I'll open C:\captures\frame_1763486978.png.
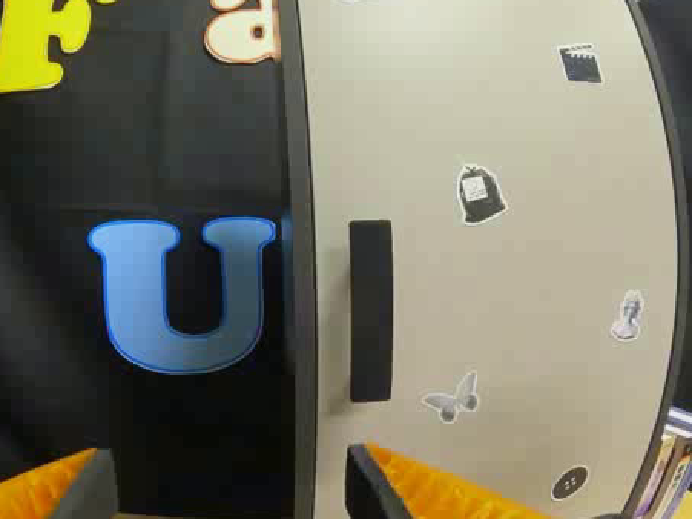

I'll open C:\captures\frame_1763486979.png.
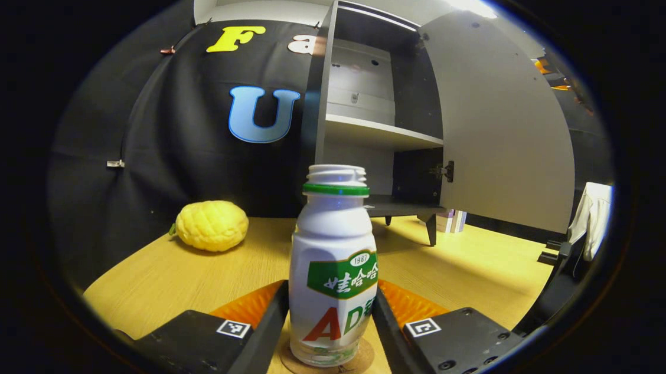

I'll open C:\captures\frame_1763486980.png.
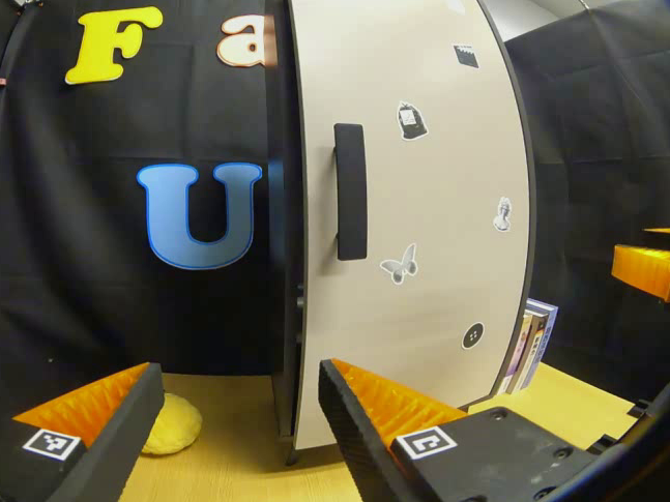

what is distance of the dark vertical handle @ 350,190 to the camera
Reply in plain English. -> Close to 30.7 cm.
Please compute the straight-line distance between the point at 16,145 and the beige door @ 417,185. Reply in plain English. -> Close to 98.1 cm.
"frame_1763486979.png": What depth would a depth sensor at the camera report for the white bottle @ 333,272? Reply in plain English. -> The camera is 8.6 cm from the white bottle @ 333,272.
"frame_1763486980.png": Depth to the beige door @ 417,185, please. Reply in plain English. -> It's roughly 34.5 cm from the lens.
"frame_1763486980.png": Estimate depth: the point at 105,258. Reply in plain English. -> Around 68.4 cm.
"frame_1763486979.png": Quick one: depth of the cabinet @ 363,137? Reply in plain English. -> 47.5 cm, roughly.
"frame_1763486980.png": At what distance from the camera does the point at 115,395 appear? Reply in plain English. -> Looks like 10.0 cm.
